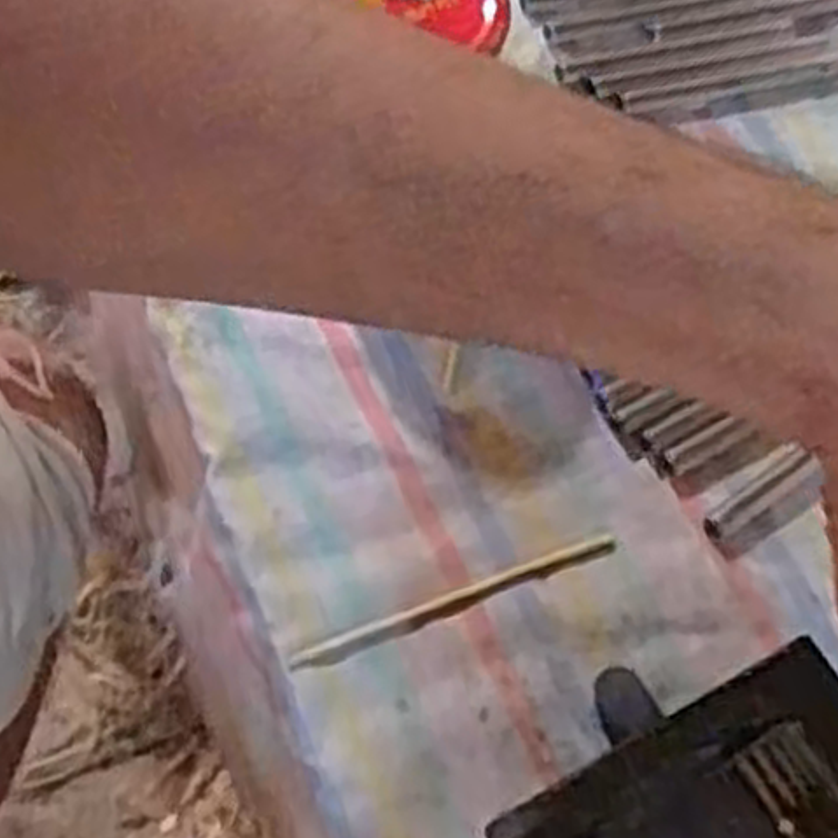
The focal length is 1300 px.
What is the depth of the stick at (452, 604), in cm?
41.4
